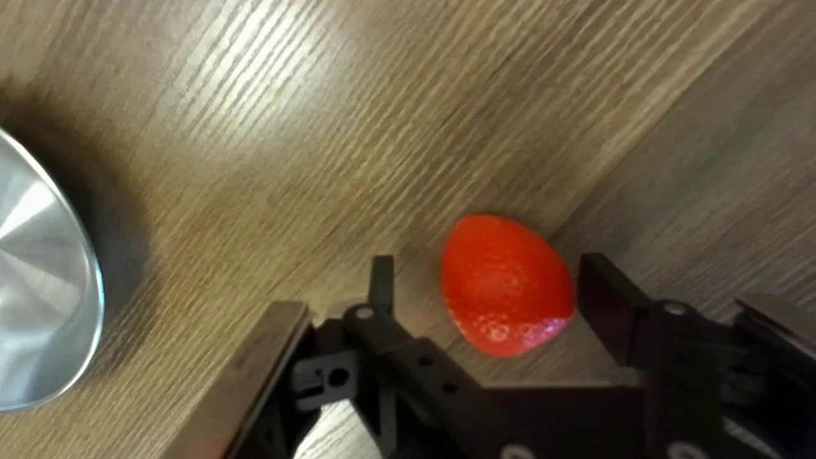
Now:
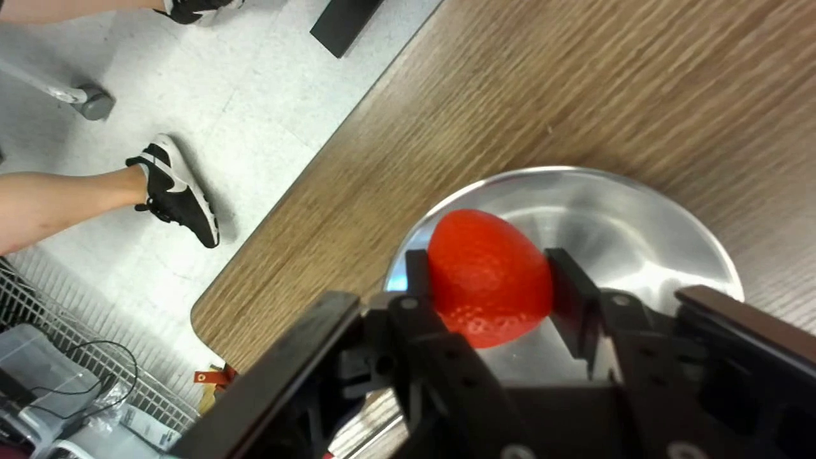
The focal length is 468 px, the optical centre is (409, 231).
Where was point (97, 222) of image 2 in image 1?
out of view
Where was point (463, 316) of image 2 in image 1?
moved
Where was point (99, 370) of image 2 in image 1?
out of view
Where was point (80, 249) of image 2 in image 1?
out of view
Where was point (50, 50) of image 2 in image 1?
out of view
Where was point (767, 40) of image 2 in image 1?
out of view
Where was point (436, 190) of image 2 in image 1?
out of view
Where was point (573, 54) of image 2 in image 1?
out of view
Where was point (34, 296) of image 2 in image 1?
out of view
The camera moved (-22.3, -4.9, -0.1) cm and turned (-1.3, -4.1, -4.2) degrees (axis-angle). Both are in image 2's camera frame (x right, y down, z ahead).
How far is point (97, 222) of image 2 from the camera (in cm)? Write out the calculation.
Match in image 1: out of view, so can't triangulate
Depth by eye ≈ 111.0 cm
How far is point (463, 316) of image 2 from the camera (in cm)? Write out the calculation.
Match in image 1: it moved, so can't triangulate
Depth by eye ≈ 14.8 cm
